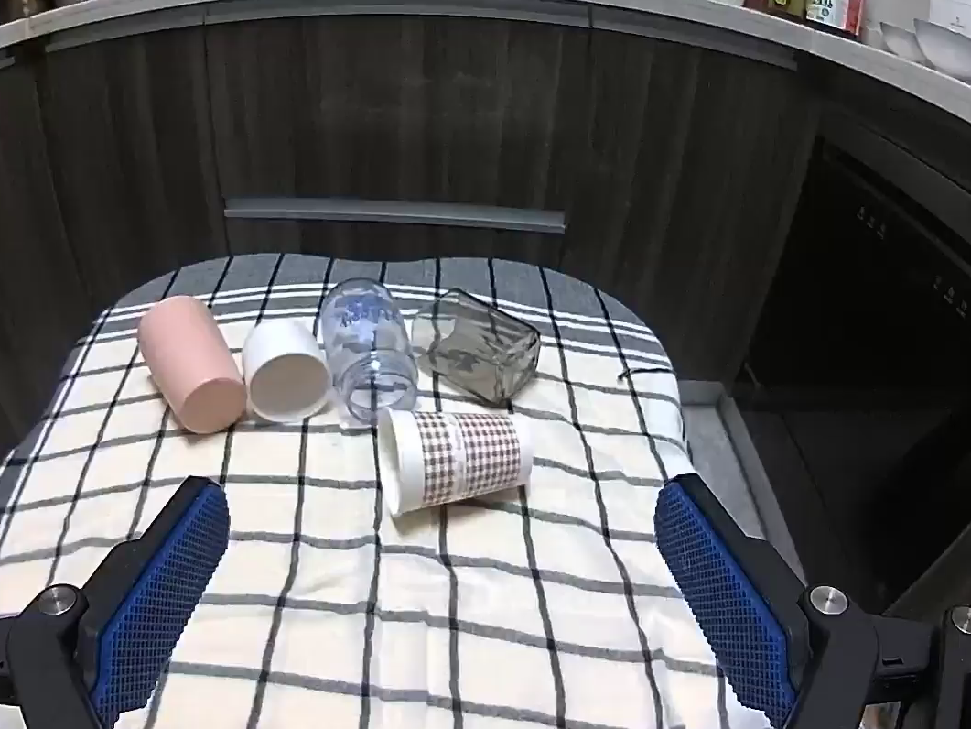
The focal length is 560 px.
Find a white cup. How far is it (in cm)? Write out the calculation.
Location: (287, 380)
Edge pixels: (274, 320), (296, 421)
Span in pixels = √((296 - 274)² + (421 - 320)²) = 103 px
Real span ≈ 8.3 cm
Distance = focal length × real span / span in pixels = 560 × 8.3 / 103 = 45.1 cm
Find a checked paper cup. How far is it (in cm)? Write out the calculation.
Location: (435, 458)
Edge pixels: (452, 414), (462, 499)
Span in pixels = √((462 - 452)² + (499 - 414)²) = 86 px
Real span ≈ 5.6 cm
Distance = focal length × real span / span in pixels = 560 × 5.6 / 86 = 36.5 cm
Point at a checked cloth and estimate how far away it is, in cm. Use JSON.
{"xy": [486, 690], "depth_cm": 26.6}
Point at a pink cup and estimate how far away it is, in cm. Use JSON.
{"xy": [191, 363], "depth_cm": 40.1}
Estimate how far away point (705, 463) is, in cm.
100.2
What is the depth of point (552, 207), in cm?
89.8
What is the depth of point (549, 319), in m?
0.570
